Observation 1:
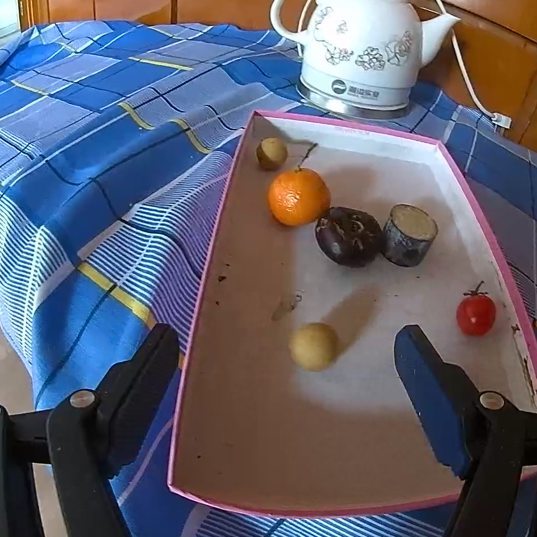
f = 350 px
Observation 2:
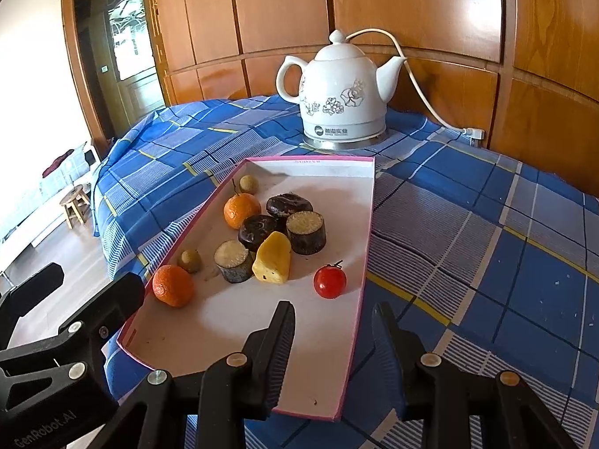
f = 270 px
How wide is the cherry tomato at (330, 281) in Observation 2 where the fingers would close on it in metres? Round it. 0.03
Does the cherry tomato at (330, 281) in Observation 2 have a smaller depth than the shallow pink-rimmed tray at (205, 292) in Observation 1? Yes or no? No
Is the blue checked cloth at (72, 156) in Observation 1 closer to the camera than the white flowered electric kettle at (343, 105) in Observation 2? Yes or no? Yes
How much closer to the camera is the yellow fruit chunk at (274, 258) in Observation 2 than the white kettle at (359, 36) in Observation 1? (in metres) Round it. 0.12
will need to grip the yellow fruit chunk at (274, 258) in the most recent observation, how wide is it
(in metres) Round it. 0.03
